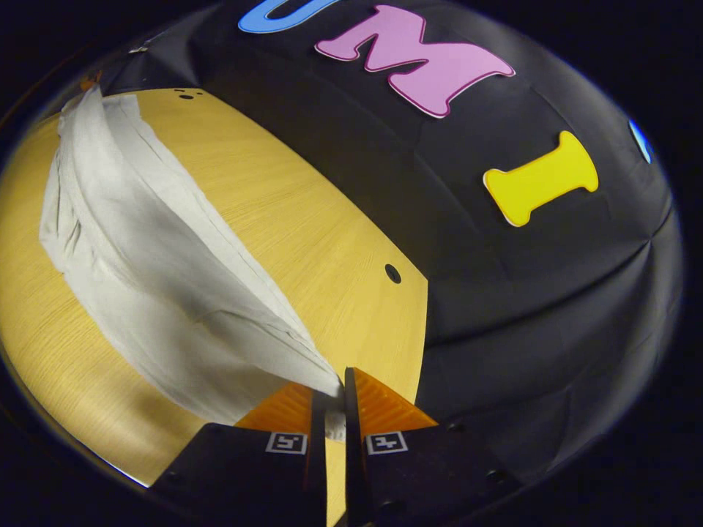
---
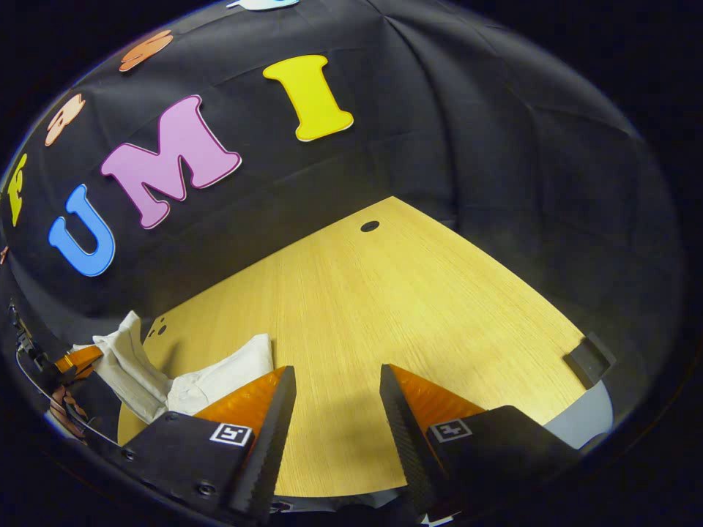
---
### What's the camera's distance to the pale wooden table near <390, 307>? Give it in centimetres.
35.5 cm

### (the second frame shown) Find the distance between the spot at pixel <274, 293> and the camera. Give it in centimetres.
53.3 cm

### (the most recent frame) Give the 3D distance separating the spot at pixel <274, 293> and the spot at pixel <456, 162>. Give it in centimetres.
66.6 cm

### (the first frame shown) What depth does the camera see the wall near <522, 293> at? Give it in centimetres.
52.1 cm

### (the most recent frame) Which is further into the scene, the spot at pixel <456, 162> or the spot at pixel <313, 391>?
The spot at pixel <456, 162>

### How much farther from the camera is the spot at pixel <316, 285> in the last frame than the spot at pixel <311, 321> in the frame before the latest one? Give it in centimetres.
19.5 cm

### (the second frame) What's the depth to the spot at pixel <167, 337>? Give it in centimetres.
58.9 cm

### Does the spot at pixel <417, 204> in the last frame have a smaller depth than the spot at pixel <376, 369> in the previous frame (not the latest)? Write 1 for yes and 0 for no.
0

